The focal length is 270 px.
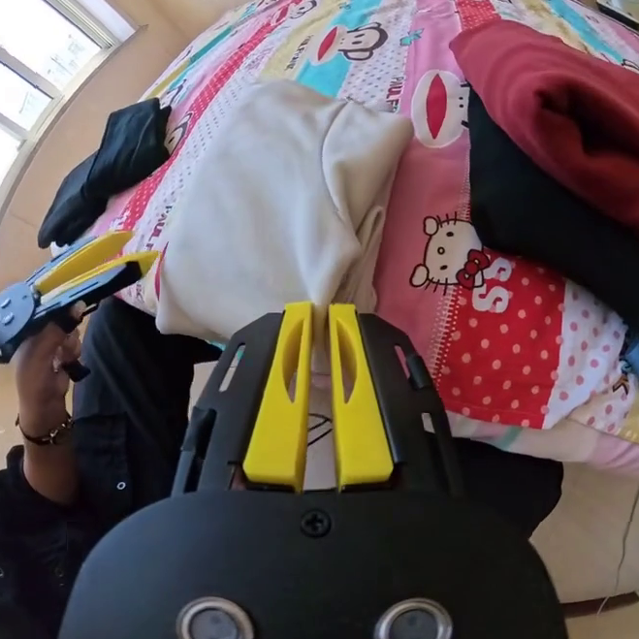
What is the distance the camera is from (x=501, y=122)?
15.6cm

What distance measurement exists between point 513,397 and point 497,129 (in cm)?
24.8

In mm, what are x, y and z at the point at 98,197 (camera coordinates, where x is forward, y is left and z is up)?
(523, 581, 317)

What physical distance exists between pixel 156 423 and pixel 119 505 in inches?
6.22

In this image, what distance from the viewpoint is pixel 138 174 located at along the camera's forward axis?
0.503 metres

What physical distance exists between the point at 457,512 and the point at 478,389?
19.3 centimetres

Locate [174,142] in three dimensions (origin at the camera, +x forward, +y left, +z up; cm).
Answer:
(51.2, 35.0, 42.6)

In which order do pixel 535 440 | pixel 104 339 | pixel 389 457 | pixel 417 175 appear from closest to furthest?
pixel 389 457
pixel 535 440
pixel 417 175
pixel 104 339

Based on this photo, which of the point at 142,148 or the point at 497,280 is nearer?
the point at 497,280

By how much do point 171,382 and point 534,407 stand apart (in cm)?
54.2

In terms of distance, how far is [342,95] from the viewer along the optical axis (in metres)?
0.363

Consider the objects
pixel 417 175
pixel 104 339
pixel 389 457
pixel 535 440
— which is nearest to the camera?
pixel 389 457

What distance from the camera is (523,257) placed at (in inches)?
8.33

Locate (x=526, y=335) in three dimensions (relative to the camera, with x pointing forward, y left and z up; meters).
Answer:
(0.196, -0.179, -0.015)

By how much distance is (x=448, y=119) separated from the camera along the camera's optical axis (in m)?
0.280

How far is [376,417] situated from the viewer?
7.2 centimetres

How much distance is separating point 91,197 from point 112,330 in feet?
1.315

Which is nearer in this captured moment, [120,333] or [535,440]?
[535,440]

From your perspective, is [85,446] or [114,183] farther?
[114,183]

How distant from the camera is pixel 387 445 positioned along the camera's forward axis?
66 millimetres

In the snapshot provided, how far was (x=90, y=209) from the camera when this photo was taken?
53.7cm

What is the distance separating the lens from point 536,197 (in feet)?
0.521

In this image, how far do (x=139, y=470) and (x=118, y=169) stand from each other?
2.163 ft
